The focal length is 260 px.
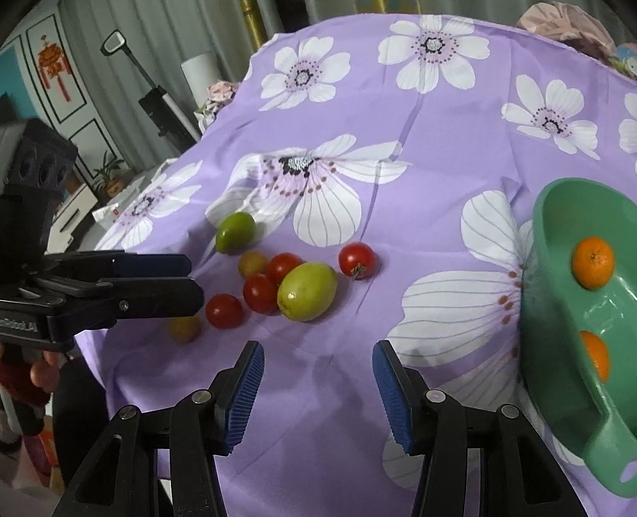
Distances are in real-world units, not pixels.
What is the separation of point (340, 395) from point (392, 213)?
0.152 m

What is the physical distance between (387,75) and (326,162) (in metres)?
0.353

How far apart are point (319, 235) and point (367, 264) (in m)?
0.067

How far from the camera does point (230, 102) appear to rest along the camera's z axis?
61.5 centimetres

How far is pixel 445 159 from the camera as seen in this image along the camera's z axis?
0.856 feet

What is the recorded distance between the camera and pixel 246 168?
29.0 centimetres

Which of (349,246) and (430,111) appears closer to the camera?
(349,246)

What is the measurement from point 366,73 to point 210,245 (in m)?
0.475

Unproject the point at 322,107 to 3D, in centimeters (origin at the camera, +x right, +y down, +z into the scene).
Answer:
(0.8, -30.1, 46.4)

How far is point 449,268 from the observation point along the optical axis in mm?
162

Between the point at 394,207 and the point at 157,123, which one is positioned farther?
the point at 157,123

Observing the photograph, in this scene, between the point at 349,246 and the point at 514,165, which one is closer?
the point at 349,246

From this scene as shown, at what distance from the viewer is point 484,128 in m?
0.306

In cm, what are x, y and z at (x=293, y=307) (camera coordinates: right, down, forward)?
(-1.5, 3.0, 15.9)

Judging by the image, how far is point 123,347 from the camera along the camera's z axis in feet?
0.537

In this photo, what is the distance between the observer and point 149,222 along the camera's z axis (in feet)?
1.041

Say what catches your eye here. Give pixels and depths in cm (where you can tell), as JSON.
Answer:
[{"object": "green bowl", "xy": [548, 310]}, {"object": "white cylinder", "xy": [200, 75], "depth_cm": 83.1}]

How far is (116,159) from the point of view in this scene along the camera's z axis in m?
1.554
